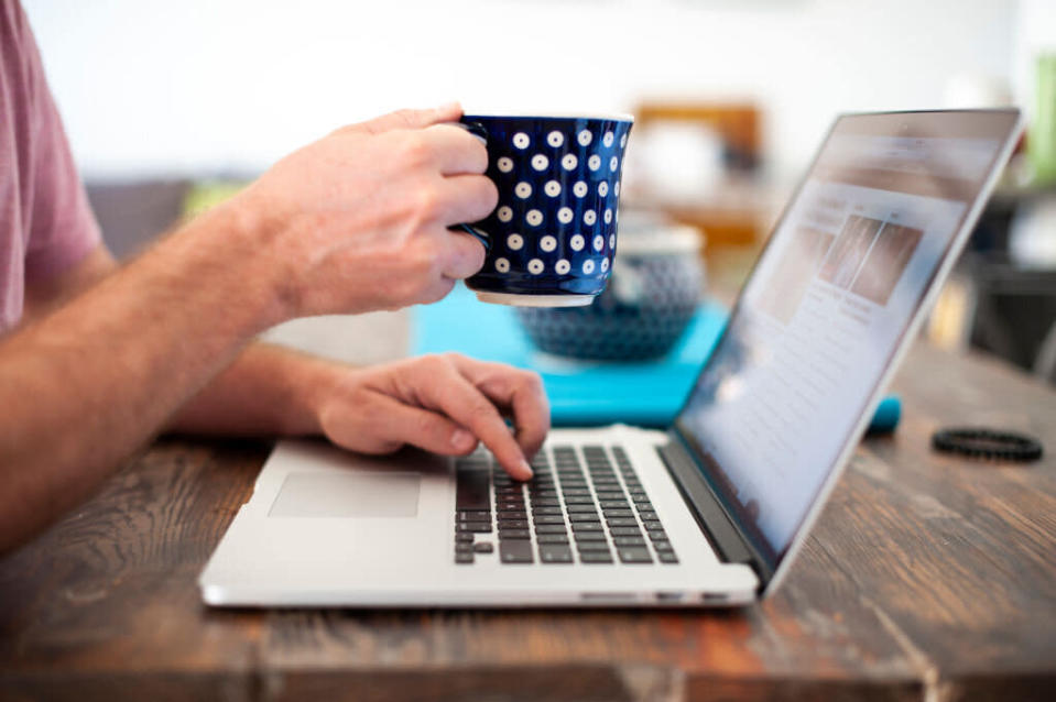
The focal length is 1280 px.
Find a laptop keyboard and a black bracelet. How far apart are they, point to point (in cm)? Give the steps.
Laptop keyboard: pixel (558, 512), depth ≈ 61.5 cm
Black bracelet: pixel (987, 445), depth ≈ 75.8 cm
Gap across the image ≈ 25.8 cm
Depth gap = 75.8 − 61.5 = 14.3 cm
Straight-line distance = √(gap across the image² + depth gap²) = √(25.8² + 14.3²) = 29.5 cm
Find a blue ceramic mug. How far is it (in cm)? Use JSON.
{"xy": [550, 207], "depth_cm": 59.3}
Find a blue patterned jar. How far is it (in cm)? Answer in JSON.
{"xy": [629, 303], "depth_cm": 89.4}
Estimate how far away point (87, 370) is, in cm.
54.3
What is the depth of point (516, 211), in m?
0.596
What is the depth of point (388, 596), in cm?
53.7
